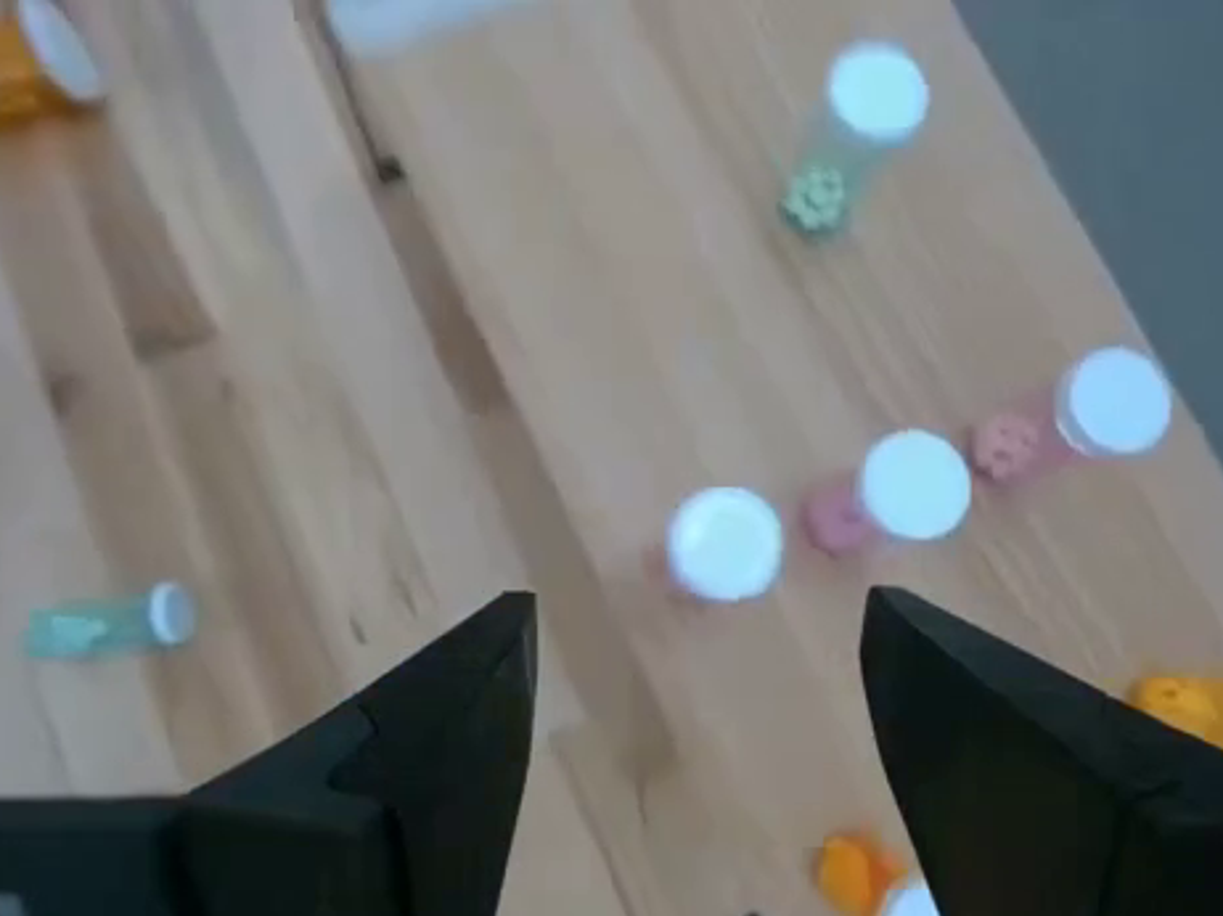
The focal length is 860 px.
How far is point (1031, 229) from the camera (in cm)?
28.3
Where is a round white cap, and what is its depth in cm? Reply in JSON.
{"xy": [880, 88], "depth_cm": 22.0}
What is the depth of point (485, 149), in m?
0.274
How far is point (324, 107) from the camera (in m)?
0.432
